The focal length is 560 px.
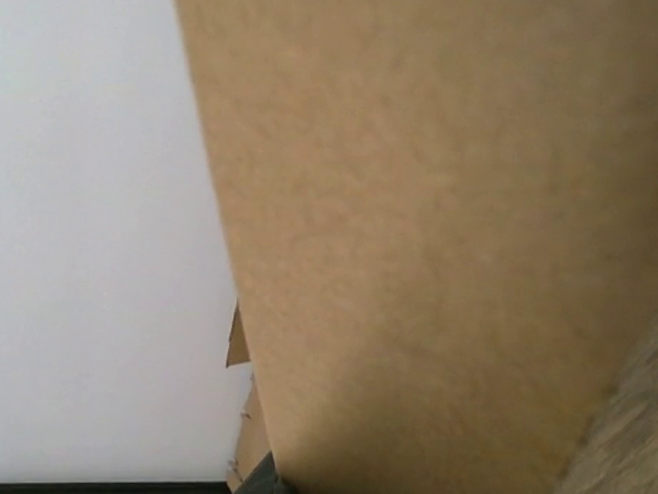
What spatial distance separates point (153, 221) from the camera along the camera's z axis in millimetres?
652

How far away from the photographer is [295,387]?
69 millimetres

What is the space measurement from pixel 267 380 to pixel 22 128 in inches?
23.35

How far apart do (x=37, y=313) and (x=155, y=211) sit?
0.224 m

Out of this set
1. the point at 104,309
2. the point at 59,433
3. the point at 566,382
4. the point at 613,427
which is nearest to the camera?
the point at 566,382

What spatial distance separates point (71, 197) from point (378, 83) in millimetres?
643

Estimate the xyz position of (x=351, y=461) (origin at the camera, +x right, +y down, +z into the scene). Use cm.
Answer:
(0.3, 2.7, 6.9)

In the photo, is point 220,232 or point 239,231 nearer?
point 239,231

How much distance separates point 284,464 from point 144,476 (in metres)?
1.041

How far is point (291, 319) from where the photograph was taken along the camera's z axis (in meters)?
0.063

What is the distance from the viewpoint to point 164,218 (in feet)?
2.141

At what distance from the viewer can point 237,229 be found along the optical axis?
61 millimetres

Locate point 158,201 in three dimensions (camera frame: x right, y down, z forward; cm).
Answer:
(-18.9, -5.0, 63.7)

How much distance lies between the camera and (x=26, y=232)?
641 millimetres

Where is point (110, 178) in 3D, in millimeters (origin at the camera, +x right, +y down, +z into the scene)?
(-233, -72, 613)

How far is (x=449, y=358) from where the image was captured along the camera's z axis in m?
0.053

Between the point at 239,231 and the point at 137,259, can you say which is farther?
the point at 137,259

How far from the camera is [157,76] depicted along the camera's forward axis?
1.813 ft

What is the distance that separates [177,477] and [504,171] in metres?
1.097

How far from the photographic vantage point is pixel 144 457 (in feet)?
3.121

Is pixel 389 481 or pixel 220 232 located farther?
pixel 220 232

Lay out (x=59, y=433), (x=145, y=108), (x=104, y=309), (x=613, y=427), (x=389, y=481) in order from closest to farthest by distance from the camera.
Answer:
1. (x=389, y=481)
2. (x=613, y=427)
3. (x=145, y=108)
4. (x=104, y=309)
5. (x=59, y=433)

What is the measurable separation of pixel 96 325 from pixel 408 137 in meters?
0.771
